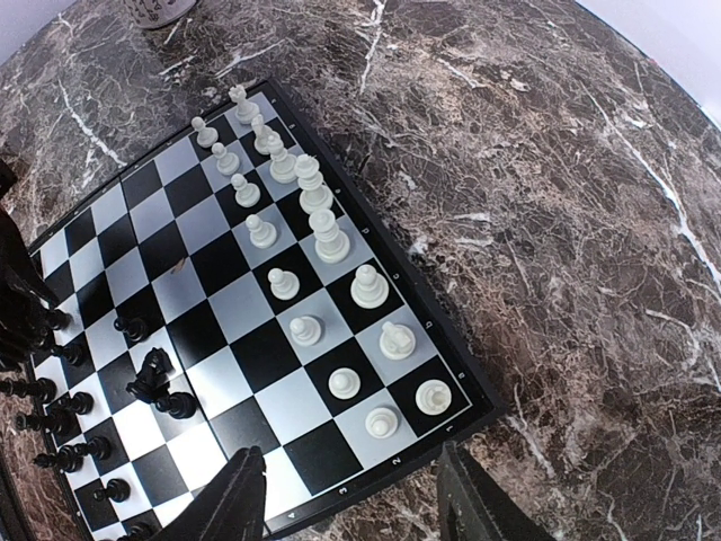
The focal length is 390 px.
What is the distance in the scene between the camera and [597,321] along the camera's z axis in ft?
0.66

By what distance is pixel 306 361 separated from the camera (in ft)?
0.65

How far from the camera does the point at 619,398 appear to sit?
0.610 ft

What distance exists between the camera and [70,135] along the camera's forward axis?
1.014ft

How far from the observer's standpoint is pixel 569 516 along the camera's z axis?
169 millimetres

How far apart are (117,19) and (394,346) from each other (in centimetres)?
53.6

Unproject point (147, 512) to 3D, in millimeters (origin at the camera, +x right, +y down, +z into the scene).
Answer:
(-122, 145, 179)

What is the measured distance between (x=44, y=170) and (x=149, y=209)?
0.19m

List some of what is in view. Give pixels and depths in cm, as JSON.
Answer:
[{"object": "board", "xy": [310, 451], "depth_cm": 18.4}, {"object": "counter", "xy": [563, 169], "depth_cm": 23.5}]

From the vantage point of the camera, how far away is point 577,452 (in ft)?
0.59

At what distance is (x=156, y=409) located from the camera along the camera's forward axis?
7.82 inches

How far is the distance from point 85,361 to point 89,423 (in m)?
0.04

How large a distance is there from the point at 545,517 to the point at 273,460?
0.16 meters

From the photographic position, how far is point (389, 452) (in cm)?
18.0

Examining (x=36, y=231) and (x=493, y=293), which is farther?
(x=36, y=231)

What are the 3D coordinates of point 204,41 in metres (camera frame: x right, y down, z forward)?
(-0.147, -0.231, 0.323)

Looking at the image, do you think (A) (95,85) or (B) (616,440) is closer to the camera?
(B) (616,440)

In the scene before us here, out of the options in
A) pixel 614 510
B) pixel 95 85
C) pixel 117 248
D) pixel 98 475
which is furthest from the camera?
pixel 95 85
